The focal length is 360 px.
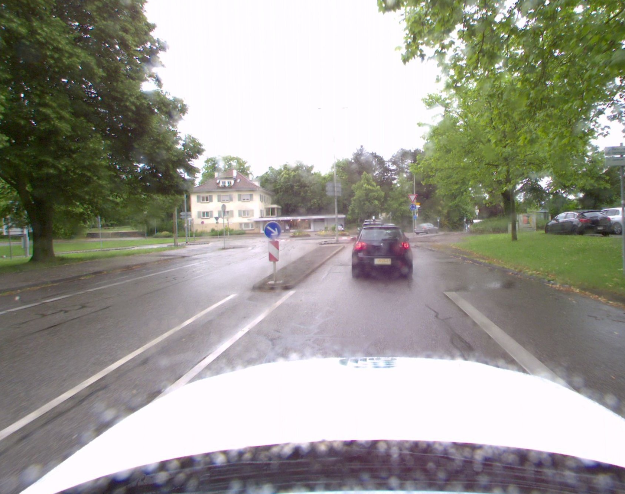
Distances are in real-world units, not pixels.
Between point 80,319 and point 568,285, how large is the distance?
9813 millimetres

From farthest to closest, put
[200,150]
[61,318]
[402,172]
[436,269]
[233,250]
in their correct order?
1. [402,172]
2. [233,250]
3. [200,150]
4. [436,269]
5. [61,318]

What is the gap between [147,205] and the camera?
81.2ft

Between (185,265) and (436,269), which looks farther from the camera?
(185,265)

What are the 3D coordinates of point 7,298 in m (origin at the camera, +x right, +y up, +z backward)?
(-7.88, -1.28, -10.86)

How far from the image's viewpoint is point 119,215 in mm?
23549

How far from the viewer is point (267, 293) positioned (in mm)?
8482

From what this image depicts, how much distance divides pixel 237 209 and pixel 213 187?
20.9 feet

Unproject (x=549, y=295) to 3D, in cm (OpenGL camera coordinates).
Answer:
(483, -98, -680)

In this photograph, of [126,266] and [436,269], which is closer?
[436,269]

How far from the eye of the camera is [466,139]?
1597 centimetres

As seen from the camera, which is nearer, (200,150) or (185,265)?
(185,265)

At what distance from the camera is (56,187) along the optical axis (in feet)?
52.5

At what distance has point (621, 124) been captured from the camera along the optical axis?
11200 millimetres

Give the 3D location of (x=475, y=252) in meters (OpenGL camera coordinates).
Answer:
(7.33, -0.23, -15.22)

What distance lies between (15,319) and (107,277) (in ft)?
23.8

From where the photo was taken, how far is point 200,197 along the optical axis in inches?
2986

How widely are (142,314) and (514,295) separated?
711 centimetres

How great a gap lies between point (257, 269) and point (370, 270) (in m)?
5.07

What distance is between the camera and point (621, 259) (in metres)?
8.79

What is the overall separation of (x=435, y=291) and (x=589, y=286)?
3.27 metres

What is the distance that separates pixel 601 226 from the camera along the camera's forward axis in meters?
16.5

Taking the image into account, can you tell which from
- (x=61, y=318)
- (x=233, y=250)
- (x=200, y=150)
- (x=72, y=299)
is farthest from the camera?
(x=233, y=250)
